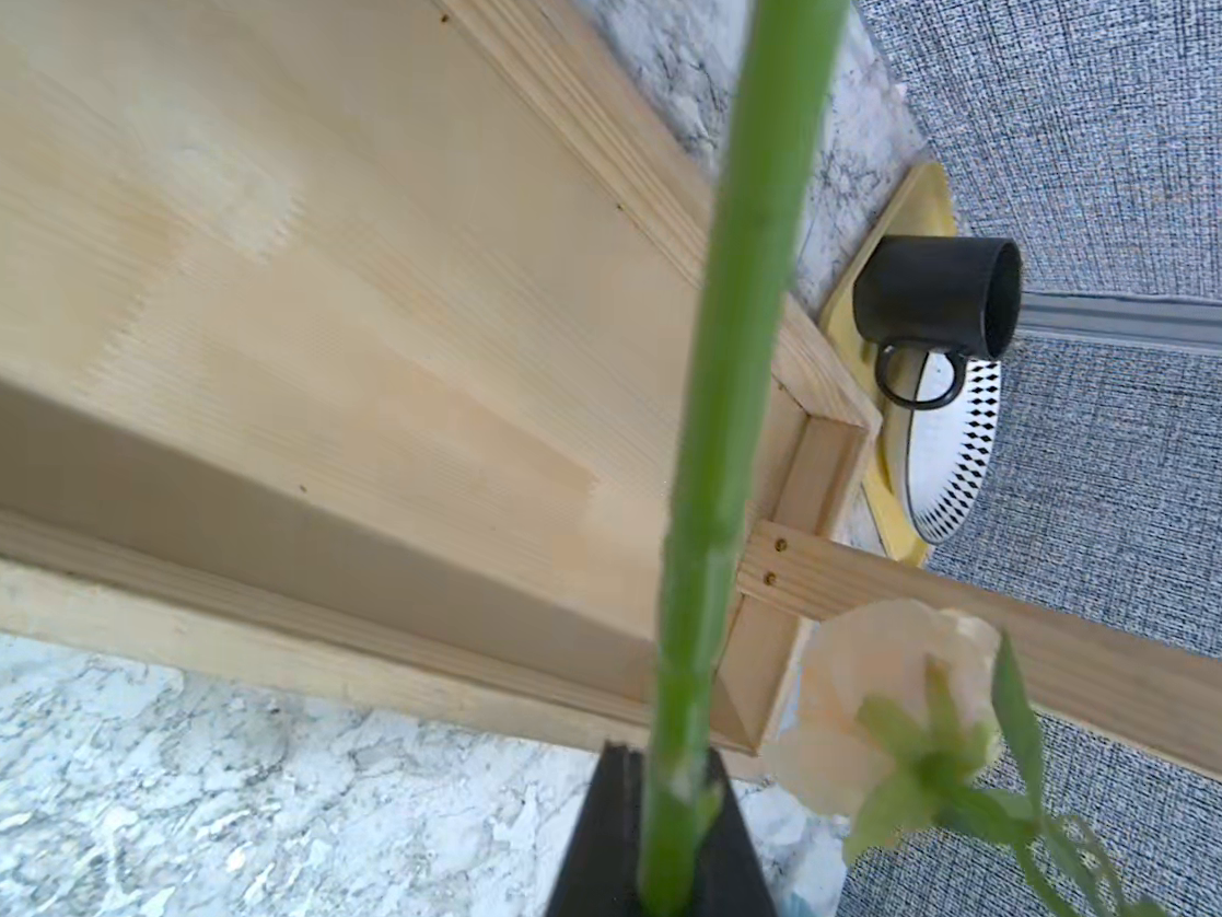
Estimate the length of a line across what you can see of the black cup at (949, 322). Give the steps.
Actual span ≈ 11.4 cm
Opposite edges: (856, 322), (1015, 322)
Span in pixels = 1015 - 856 = 159 px
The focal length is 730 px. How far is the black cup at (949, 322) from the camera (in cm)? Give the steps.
Depth = focal length × actual span / span in pixels = 730 × 11.4 / 159 = 52.3 cm
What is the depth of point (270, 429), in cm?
25.5
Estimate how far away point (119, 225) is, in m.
0.214
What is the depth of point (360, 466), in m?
0.281
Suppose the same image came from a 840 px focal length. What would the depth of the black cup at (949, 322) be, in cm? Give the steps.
Depth = focal length × actual span / span in pixels = 840 × 11.4 / 159 = 60.2 cm
